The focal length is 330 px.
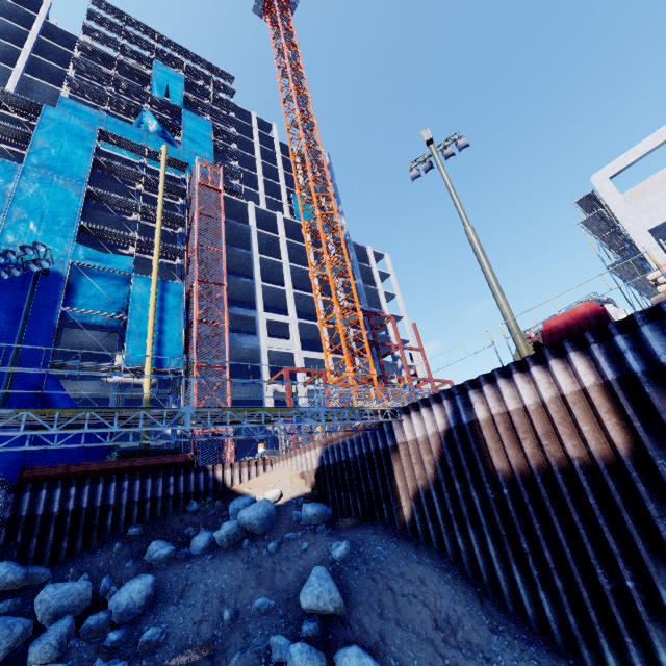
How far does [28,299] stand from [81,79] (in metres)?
40.8

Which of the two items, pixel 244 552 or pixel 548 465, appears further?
pixel 244 552

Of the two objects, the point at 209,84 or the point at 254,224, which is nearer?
the point at 254,224

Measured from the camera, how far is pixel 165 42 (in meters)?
51.6

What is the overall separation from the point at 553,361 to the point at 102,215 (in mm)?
36386

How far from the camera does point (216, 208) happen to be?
34.0 m

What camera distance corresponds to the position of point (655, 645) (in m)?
6.64

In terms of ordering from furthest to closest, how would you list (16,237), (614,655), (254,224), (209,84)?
1. (209,84)
2. (254,224)
3. (16,237)
4. (614,655)

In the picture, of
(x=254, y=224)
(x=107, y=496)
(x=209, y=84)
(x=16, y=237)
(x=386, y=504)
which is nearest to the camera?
(x=386, y=504)

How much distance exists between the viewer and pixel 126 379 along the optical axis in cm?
2503

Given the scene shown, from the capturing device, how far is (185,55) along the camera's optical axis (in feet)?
175

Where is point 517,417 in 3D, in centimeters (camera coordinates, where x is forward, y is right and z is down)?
(930, 516, 237)

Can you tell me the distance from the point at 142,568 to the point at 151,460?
5249mm

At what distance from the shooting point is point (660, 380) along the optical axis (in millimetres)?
7180

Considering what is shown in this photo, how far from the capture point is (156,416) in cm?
862

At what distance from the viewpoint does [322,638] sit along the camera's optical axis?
8.41 metres

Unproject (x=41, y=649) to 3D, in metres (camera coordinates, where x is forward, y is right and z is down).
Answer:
(8.88, -7.78, 8.45)

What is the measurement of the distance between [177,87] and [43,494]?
5360 centimetres

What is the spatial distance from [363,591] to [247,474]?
11268 mm

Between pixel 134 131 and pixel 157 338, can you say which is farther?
pixel 134 131

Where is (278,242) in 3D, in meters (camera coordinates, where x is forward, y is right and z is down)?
(43.19, -7.09, -11.67)

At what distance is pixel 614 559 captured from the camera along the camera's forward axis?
7324 millimetres

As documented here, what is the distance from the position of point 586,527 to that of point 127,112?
56.1 metres
